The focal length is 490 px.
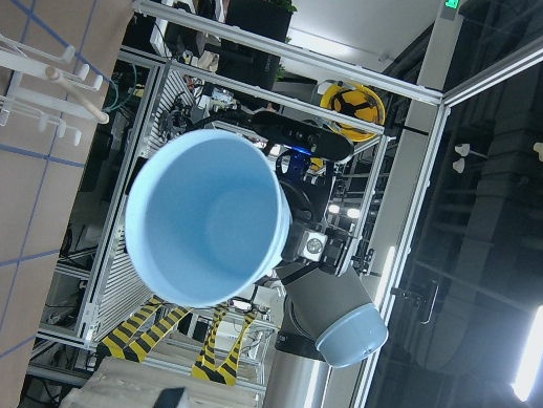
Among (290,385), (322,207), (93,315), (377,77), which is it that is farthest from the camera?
(93,315)

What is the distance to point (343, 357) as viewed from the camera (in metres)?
0.471

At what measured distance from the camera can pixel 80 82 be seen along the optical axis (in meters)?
0.860

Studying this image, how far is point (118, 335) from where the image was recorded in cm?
215.9

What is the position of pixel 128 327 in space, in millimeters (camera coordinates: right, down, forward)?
(-664, 576, 2278)

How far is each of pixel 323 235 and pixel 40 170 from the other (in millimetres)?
947

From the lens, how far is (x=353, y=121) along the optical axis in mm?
2004

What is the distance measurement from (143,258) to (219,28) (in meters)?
1.244

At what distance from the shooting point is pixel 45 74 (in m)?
0.665

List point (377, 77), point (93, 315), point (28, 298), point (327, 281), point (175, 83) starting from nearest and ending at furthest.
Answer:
1. point (327, 281)
2. point (28, 298)
3. point (377, 77)
4. point (93, 315)
5. point (175, 83)

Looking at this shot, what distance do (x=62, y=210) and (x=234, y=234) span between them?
1.146 metres

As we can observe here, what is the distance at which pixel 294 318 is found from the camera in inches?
21.76

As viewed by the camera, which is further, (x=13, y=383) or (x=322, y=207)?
(x=13, y=383)

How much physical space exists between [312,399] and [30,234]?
2.810 feet

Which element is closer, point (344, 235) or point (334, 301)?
point (344, 235)

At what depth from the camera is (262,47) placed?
1.371 meters

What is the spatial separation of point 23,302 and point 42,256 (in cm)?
11.9

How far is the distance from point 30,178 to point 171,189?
3.135 ft

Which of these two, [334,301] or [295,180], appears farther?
[334,301]

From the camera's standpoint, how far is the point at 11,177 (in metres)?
0.986

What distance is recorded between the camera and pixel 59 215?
1283mm

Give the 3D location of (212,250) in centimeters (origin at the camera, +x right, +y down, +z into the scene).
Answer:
(-3.3, 2.6, 26.9)

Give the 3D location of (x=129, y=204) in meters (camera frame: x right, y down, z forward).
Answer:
(-0.068, 0.000, 0.237)
